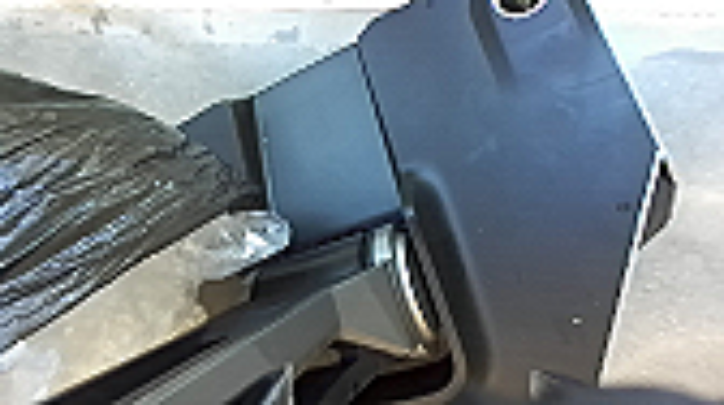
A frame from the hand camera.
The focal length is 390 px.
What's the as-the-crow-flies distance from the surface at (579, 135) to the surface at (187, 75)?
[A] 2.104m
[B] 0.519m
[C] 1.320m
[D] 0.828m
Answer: [D] 0.828m
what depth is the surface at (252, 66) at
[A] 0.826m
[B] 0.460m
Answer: [A] 0.826m
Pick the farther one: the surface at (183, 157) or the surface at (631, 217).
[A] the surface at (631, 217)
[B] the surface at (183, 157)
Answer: [A] the surface at (631, 217)
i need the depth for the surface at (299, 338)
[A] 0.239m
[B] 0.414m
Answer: [A] 0.239m
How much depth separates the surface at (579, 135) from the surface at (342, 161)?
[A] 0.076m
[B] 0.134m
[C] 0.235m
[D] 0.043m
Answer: [B] 0.134m
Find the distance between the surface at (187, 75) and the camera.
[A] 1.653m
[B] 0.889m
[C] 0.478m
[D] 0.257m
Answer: [B] 0.889m
